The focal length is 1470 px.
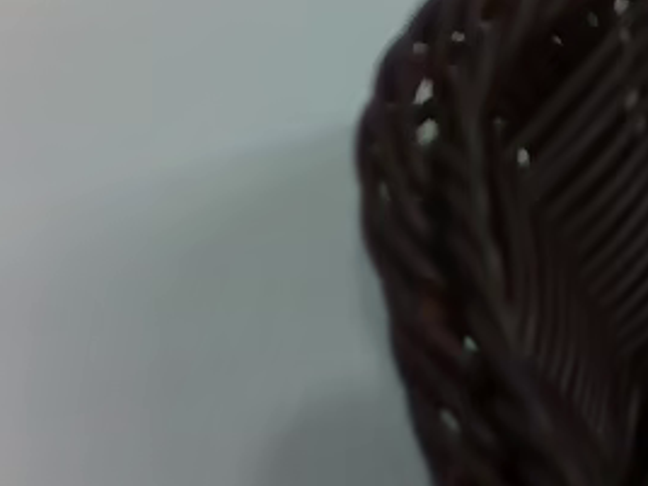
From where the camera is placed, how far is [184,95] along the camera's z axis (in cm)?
37.9

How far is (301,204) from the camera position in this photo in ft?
1.172

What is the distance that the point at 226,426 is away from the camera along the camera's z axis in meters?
0.328

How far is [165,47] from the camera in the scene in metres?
0.388

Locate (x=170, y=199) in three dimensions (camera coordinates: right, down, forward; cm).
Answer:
(-3.7, -1.1, 36.3)

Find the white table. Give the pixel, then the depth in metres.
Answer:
(25, 267), 0.356 metres

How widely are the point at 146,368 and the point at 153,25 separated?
10.2 centimetres

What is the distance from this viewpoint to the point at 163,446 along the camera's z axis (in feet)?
1.078

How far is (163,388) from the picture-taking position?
1.101 feet

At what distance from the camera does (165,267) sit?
0.353m

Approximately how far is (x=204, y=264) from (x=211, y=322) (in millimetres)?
16

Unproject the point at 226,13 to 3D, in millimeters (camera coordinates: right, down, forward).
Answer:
(-26, -61, 391)

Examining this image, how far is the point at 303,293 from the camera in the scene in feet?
1.130

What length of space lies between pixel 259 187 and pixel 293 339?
4.4cm

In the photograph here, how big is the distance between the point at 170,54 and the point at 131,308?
0.075m
